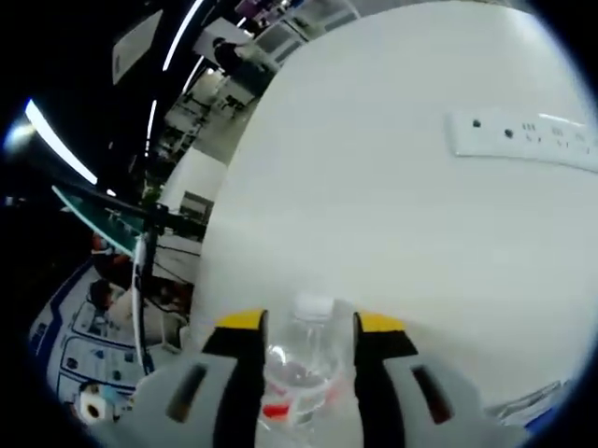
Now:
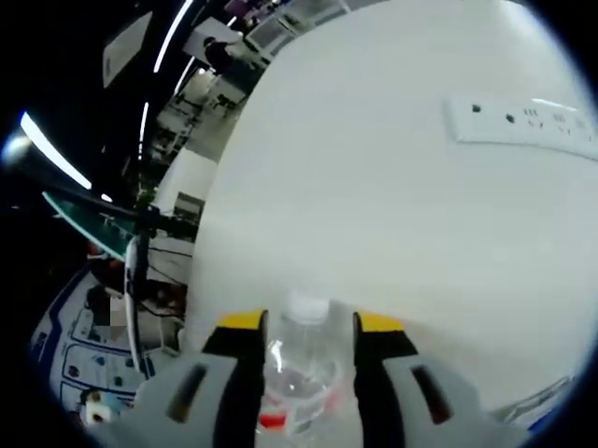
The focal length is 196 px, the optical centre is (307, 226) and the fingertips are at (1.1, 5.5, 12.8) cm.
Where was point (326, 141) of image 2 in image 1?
[335, 149]
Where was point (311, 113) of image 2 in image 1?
[321, 121]
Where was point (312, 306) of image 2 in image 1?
[317, 303]
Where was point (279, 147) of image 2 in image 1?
[290, 152]
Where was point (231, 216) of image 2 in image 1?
[240, 217]
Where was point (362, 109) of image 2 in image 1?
[369, 119]
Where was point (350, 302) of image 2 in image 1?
[353, 302]
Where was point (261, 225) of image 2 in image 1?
[270, 228]
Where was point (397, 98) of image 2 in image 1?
[402, 110]
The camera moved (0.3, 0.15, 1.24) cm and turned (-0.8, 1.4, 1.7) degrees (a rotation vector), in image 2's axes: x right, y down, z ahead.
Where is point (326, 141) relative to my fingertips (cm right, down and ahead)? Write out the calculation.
In image 1: (335, 149)
Lens distortion: small
Corrected for the turn = (335, 149) rotated by (0.8, -1.4, -1.7) degrees = (328, 145)
Parallax in y = 145 − 141 = 4 px, too small to triangulate
Depth by eye ≈ 20.0 cm
Right of the camera ≈ 2.1 cm
Down from the camera ≈ -9.3 cm
Offset = (right, down, depth) − fingertips = (2.1, -9.3, 20.0) − (1.1, 5.5, 12.8) = (1.0, -14.8, 7.2) cm
Would the fingertips close on that exact spot? no
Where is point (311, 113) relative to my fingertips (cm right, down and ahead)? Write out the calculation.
In image 1: (321, 121)
Lens distortion: too large to triangulate
Depth by eye ≈ 23.5 cm
Right of the camera ≈ 0.5 cm
Down from the camera ≈ -15.4 cm
Offset = (right, down, depth) − fingertips = (0.5, -15.4, 23.5) − (1.1, 5.5, 12.8) = (-0.6, -20.9, 10.7) cm
Would the fingertips close on that exact spot? no
